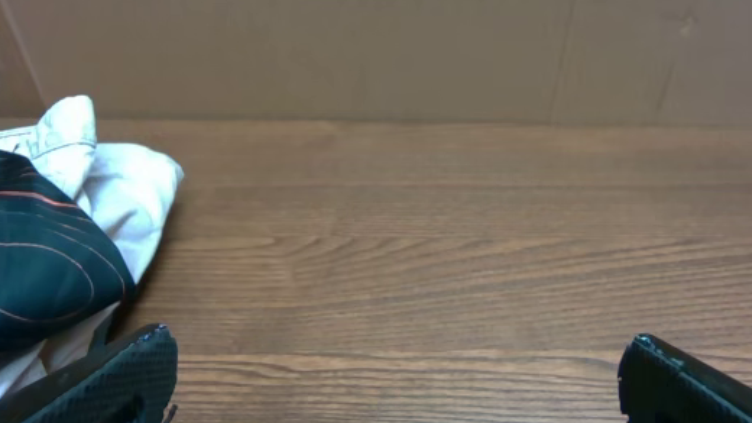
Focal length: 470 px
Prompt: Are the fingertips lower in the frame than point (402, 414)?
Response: no

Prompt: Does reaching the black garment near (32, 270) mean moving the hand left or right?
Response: left

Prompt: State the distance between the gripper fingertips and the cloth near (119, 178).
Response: 34.3 centimetres

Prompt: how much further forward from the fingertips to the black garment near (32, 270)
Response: 9.9 centimetres

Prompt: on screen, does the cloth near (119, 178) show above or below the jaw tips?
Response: above

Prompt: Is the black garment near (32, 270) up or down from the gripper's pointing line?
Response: down

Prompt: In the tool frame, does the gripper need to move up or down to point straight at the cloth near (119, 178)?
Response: down

